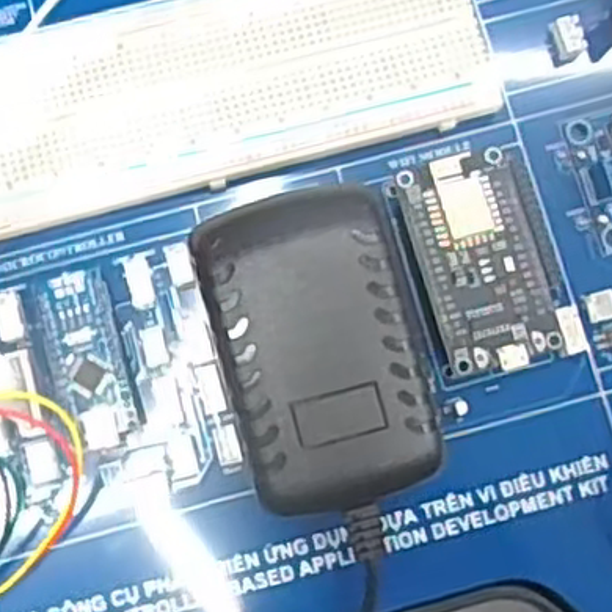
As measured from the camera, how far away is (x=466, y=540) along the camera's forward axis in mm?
272

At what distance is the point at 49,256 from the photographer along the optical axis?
0.899ft

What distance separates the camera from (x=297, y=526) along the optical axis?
10.67 inches

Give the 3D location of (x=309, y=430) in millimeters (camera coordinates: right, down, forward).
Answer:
(1, 30, 239)

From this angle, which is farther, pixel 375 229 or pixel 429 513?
pixel 429 513

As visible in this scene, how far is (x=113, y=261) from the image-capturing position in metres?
0.27

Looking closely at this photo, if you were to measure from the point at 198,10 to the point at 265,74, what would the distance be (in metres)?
0.03

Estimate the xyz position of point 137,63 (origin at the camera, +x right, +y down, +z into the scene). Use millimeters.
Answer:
(-47, -68, 271)

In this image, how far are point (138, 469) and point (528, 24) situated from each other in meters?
0.17

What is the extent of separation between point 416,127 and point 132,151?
3.13 inches

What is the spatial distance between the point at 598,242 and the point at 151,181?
12.6 centimetres

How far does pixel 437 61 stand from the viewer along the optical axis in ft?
0.91

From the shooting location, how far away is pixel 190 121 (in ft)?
0.88

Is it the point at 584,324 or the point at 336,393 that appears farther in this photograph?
the point at 584,324

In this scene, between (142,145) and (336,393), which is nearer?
(336,393)

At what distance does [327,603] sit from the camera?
0.27 m

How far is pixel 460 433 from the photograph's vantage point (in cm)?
27.4

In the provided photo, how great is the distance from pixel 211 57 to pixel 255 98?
0.02 metres

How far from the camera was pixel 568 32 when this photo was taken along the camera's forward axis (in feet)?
0.93

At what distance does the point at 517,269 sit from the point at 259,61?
3.58 inches

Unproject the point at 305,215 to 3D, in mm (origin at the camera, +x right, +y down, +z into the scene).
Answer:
(0, -22, 242)
